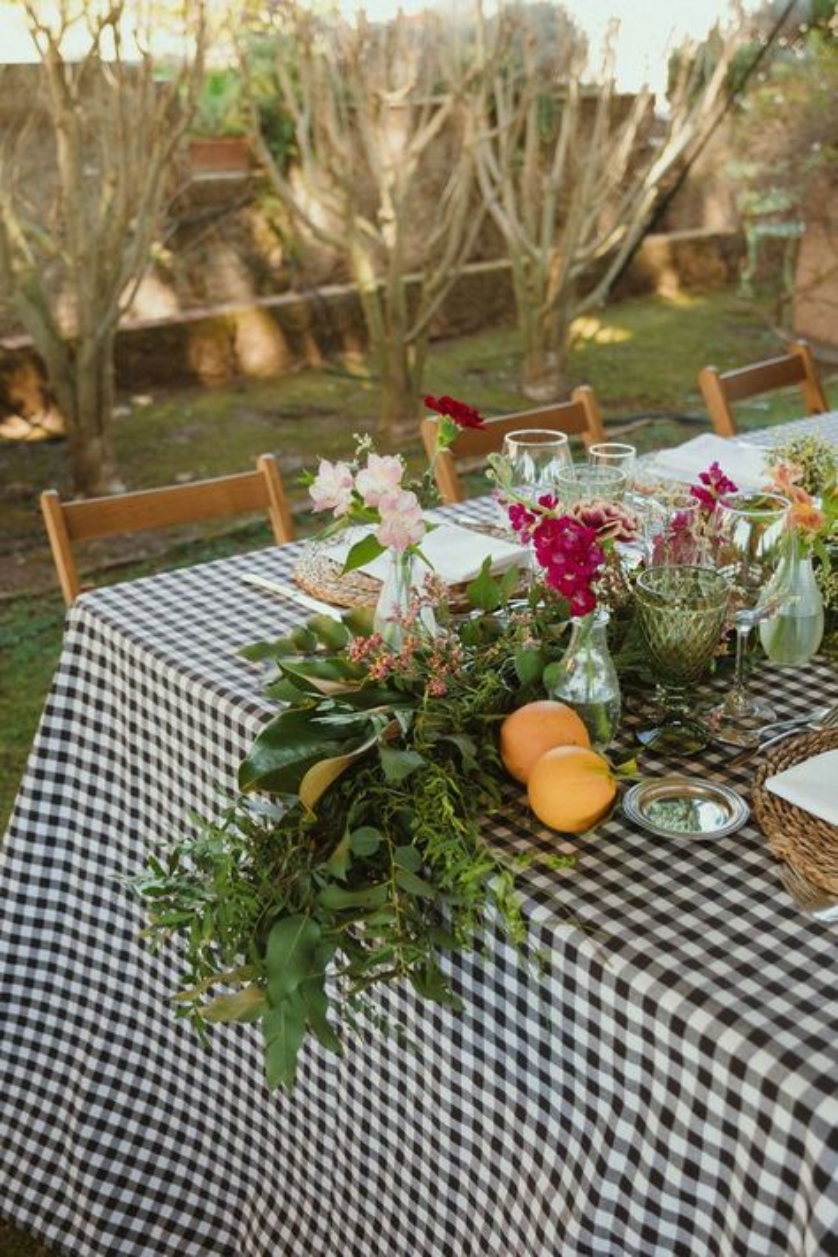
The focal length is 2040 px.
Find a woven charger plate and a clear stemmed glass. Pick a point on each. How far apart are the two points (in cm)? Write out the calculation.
Woven charger plate: pixel (358, 582), depth ≈ 233.2 cm
Clear stemmed glass: pixel (750, 594), depth ≈ 199.6 cm
Gap across the image ≈ 39.4 cm
Depth gap = 233.2 − 199.6 = 33.6 cm
Straight-line distance = √(gap across the image² + depth gap²) = √(39.4² + 33.6²) = 51.8 cm
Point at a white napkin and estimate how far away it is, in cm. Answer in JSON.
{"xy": [448, 554], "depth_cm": 237.1}
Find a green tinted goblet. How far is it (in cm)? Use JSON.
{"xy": [679, 646], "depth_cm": 192.7}
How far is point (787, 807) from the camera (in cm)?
180.9
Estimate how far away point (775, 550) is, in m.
1.980
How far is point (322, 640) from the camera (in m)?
2.039
